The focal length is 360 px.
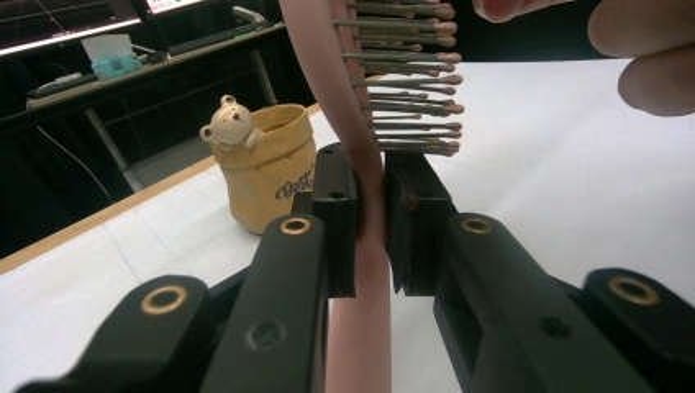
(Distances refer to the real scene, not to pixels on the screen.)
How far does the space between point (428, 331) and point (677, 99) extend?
132 mm

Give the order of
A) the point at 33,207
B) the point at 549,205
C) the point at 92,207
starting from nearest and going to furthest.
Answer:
the point at 549,205 → the point at 33,207 → the point at 92,207

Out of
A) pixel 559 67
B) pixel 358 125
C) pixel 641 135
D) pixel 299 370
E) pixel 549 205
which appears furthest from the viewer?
pixel 559 67

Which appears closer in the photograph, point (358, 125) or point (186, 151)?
point (358, 125)

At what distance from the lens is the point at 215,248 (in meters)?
0.284

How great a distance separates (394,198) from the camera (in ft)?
0.316

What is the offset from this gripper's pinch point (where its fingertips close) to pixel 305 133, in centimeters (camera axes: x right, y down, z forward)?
(-3.6, -4.3, 15.7)

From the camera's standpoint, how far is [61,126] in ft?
4.384

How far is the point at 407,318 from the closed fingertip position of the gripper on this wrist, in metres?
0.107

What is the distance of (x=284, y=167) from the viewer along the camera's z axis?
25.7 cm

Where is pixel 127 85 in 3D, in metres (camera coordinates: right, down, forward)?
(-0.634, -0.319, 1.011)

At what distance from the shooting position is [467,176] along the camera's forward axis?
0.940ft

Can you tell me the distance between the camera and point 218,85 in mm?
1712

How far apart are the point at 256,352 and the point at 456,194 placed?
9.48 inches

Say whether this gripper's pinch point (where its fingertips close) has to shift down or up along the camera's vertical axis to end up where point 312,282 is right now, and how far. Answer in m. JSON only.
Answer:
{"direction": "down", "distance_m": 0.019}

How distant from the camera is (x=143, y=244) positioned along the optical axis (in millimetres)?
315

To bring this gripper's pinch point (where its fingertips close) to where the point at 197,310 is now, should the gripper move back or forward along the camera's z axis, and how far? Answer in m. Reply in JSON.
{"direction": "back", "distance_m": 0.050}

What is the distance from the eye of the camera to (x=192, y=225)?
324 mm

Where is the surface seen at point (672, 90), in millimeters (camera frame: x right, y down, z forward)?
(90, -29, 98)

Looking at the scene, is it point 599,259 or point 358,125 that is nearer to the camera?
point 358,125

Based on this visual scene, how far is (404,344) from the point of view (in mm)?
173

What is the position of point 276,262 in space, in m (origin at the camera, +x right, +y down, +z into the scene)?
(-0.014, 0.012, 0.067)

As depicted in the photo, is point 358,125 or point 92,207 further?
point 92,207

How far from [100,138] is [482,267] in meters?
1.716

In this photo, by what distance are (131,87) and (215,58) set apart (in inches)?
10.99

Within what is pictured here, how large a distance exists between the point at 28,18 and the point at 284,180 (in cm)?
152.0

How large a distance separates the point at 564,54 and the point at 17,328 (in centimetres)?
70.1
